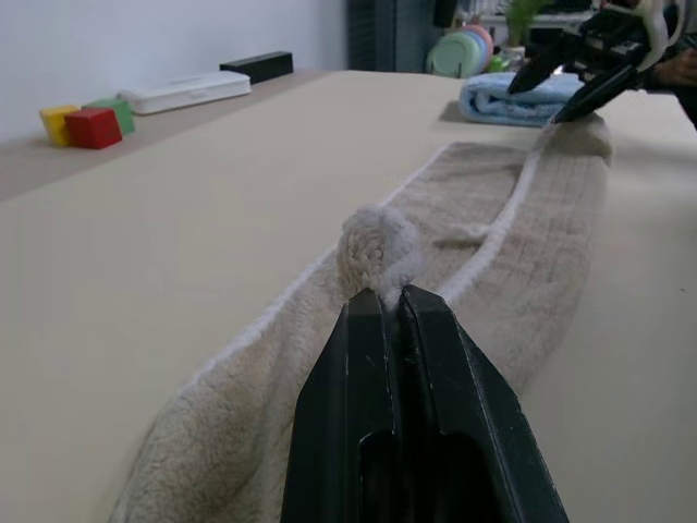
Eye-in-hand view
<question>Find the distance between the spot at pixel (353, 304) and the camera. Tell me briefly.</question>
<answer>About 8.6 centimetres.</answer>
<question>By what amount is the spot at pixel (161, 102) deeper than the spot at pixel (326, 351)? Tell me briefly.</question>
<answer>That's about 57.3 centimetres.</answer>
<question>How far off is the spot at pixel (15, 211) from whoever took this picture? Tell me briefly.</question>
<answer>37.0 centimetres, roughly.</answer>
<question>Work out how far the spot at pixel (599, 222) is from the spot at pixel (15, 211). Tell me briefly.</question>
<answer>Looks like 47.4 centimetres.</answer>
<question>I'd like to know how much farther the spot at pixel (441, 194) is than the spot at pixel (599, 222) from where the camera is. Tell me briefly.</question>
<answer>It's 4.8 centimetres deeper.</answer>
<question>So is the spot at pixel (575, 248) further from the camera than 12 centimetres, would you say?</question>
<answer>yes</answer>
